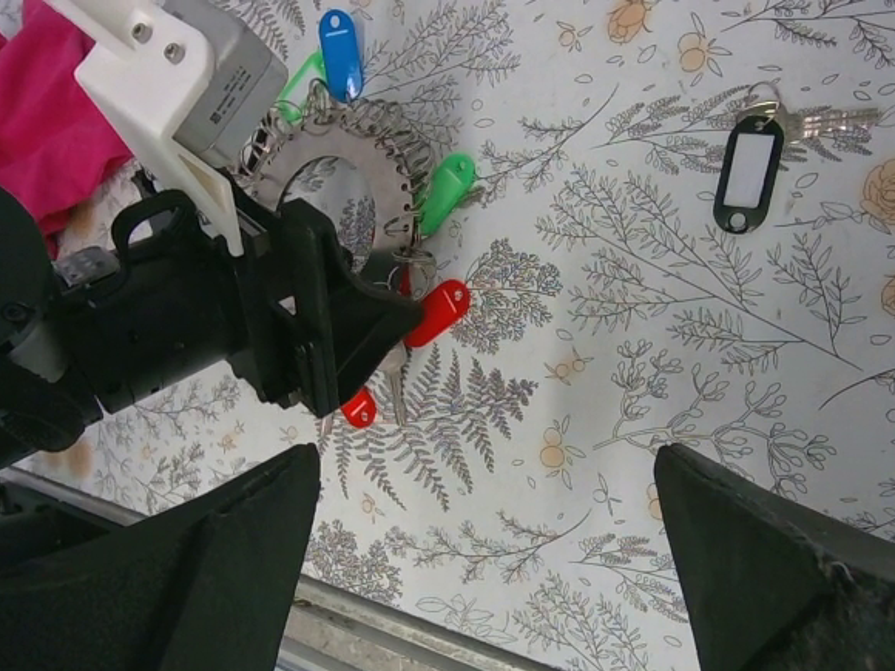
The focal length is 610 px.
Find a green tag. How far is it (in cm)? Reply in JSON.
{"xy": [452, 178], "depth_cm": 32.0}
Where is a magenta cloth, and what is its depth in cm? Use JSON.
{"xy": [56, 147], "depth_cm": 46.2}
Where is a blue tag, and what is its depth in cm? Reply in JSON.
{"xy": [337, 30], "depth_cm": 34.3}
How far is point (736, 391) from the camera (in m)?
0.26
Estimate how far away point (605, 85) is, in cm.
28.5
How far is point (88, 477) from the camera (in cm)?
50.4
